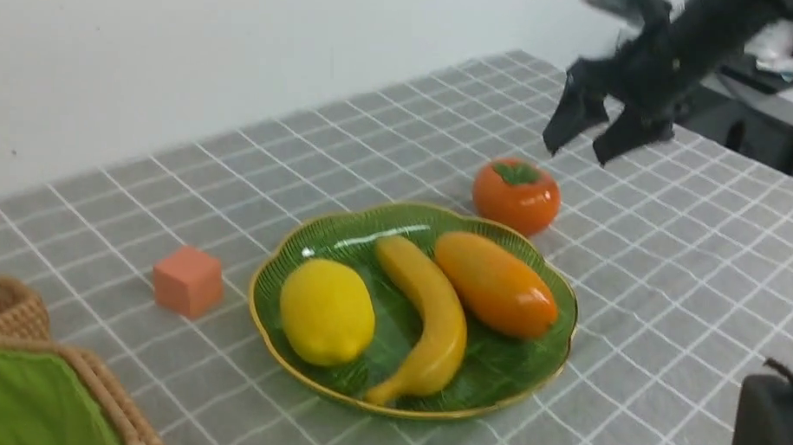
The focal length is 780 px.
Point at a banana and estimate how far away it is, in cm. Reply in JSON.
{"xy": [421, 378], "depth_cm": 54.0}
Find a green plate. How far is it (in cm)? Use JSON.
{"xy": [510, 365], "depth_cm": 59.2}
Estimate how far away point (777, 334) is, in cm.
67.6
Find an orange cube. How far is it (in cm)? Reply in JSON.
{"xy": [190, 270], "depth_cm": 58.2}
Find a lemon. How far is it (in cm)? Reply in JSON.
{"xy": [328, 320], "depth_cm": 54.2}
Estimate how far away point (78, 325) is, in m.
0.570
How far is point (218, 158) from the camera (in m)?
0.780
